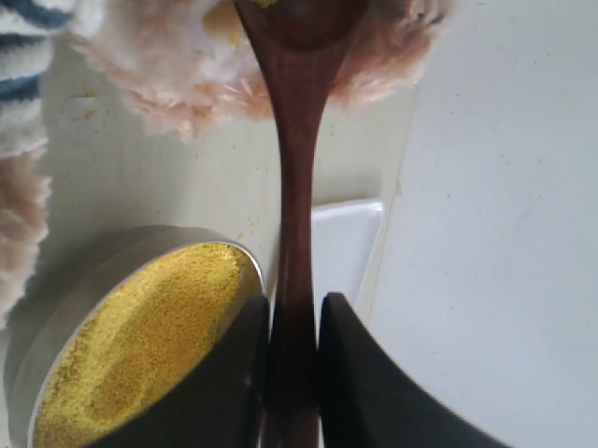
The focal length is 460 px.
The surface at (187, 315) sits 11 inches from the camera.
The surface at (42, 330) is at a depth of 7 inches.
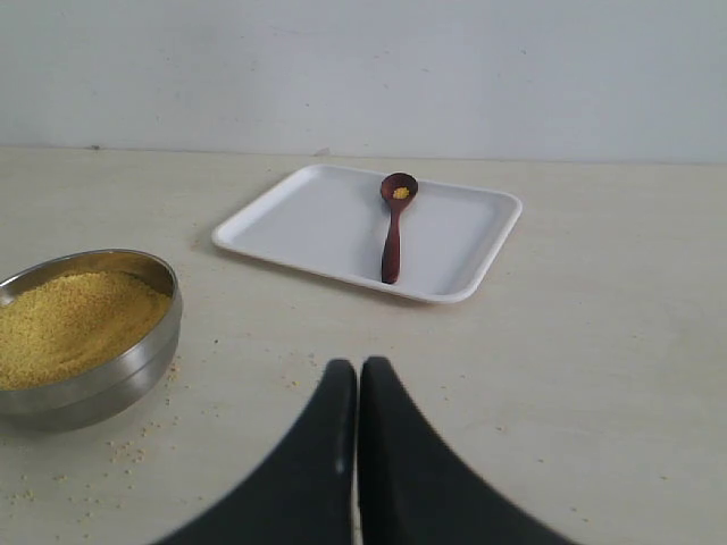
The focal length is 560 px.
The surface at (44, 137) sits 31 inches from the camera.
The surface at (407, 34) is at a depth of 24 inches.
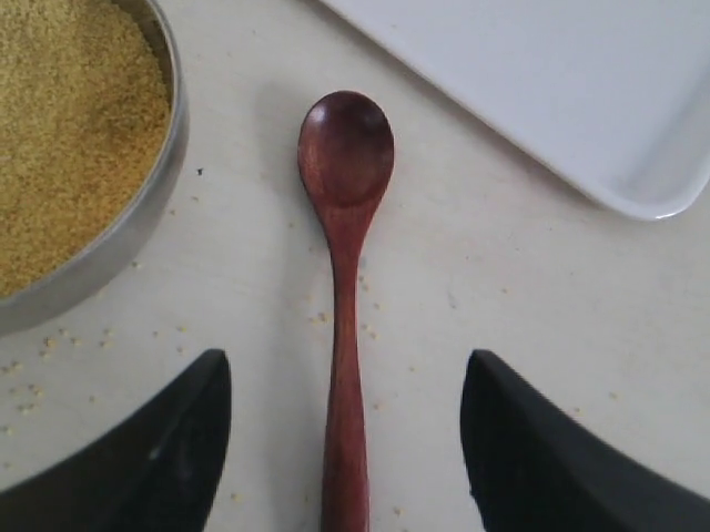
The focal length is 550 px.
The surface at (74, 447) sits 7 inches from the camera.
The surface at (87, 206) is at a depth of 6 inches.
